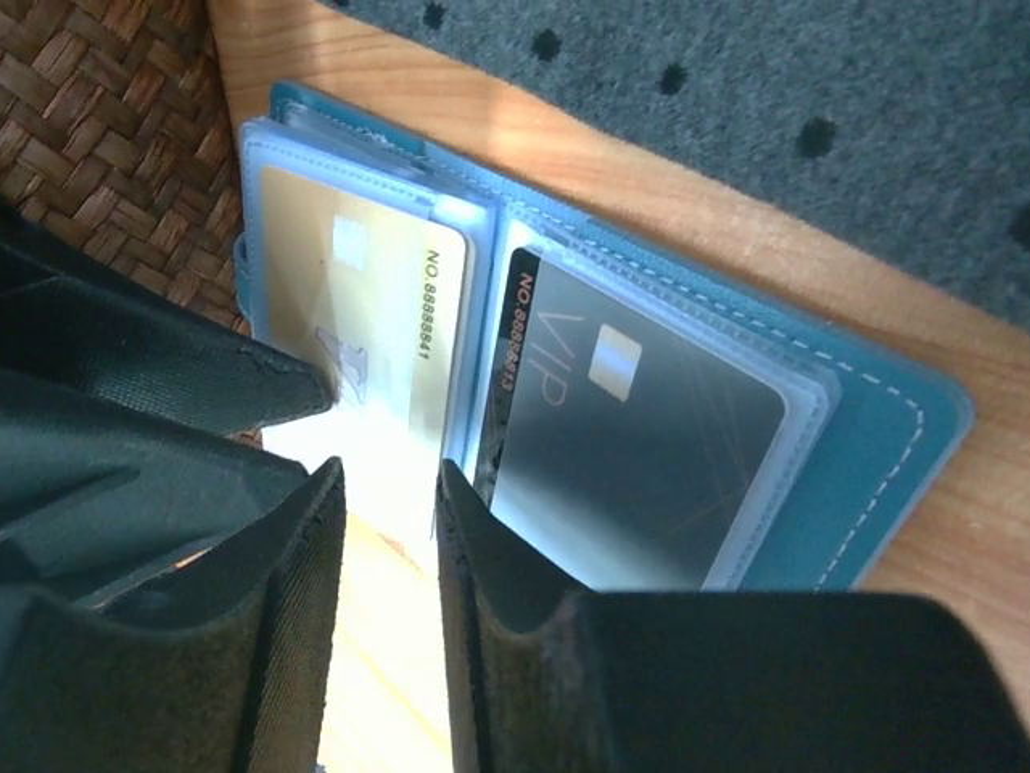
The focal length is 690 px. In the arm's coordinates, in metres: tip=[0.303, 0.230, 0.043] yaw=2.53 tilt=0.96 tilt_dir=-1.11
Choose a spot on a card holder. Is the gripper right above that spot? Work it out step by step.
Card holder: pixel (876, 414)
Where the gripper would land: (475, 436)
Offset right in the image ≈ 0.078 m
Offset up in the image ≈ 0.042 m
Image right, in the arm's axes = (cos(yaw), sin(yaw)) = (cos(2.53), sin(2.53)) = (-0.819, 0.574)
Image up, in the arm's axes = (-sin(yaw), cos(yaw)) = (-0.574, -0.819)
Move = offset right · image right + offset up · image up = 0.078 · (-0.819, 0.574) + 0.042 · (-0.574, -0.819) = (-0.088, 0.010) m
Target = tip + move = (0.303, 0.230) + (-0.088, 0.010) = (0.215, 0.240) m
Distance to move = √((-0.088)² + 0.010²) = 0.089 m
Lined up (within 0.02 m)? 0.089 ≥ 0.02, so no
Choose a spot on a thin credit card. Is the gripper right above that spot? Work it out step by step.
Thin credit card: pixel (630, 430)
Where the gripper would land: (475, 436)
Offset right in the image ≈ 0.046 m
Offset up in the image ≈ 0.026 m
Image right, in the arm's axes = (cos(yaw), sin(yaw)) = (cos(2.53), sin(2.53)) = (-0.819, 0.574)
Image up, in the arm's axes = (-sin(yaw), cos(yaw)) = (-0.574, -0.819)
Move = offset right · image right + offset up · image up = 0.046 · (-0.819, 0.574) + 0.026 · (-0.574, -0.819) = (-0.053, 0.005) m
Target = tip + move = (0.303, 0.230) + (-0.053, 0.005) = (0.250, 0.235) m
Distance to move = √((-0.053)² + 0.005²) = 0.053 m
Lined up (within 0.02 m)? 0.053 ≥ 0.02, so no
